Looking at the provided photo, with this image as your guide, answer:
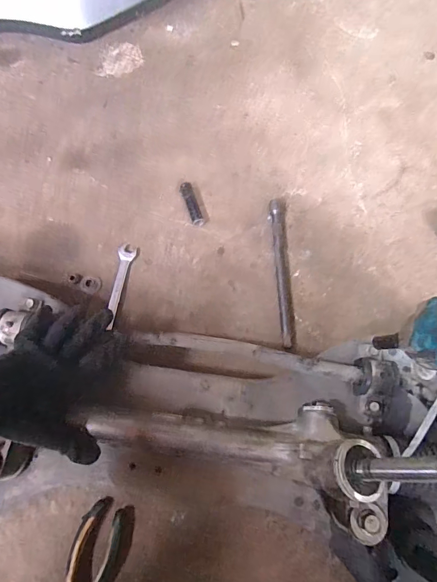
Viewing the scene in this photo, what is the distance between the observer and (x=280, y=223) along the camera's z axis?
61.7 cm

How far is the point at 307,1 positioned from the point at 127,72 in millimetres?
429

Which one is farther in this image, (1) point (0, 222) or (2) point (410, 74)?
(2) point (410, 74)

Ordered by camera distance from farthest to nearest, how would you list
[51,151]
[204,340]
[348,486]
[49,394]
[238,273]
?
[51,151], [238,273], [204,340], [49,394], [348,486]

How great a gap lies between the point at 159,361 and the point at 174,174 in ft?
1.069

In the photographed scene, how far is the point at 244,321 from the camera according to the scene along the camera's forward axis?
579 mm

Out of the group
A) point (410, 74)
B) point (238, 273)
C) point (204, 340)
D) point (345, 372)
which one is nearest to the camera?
point (345, 372)

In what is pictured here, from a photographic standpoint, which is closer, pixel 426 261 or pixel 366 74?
pixel 426 261

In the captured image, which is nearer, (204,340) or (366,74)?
(204,340)

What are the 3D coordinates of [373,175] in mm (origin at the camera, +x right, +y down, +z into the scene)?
(276, -205, 670)

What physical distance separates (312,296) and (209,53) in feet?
1.775

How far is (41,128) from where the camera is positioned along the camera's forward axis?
2.237ft

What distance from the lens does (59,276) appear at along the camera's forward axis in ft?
1.927

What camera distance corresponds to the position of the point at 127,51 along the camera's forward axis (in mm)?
743

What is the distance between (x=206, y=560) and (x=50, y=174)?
63.1 centimetres

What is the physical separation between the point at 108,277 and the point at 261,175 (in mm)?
317

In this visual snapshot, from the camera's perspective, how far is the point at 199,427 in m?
0.424

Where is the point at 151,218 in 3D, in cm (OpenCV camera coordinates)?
(-11.3, -12.2, 63.1)

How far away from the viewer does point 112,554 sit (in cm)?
46.0

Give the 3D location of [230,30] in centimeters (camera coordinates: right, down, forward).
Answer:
(2.6, -53.7, 77.7)

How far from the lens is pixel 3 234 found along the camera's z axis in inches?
23.75

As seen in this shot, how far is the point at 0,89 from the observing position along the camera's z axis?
2.300ft

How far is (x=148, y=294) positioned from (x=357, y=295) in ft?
1.080
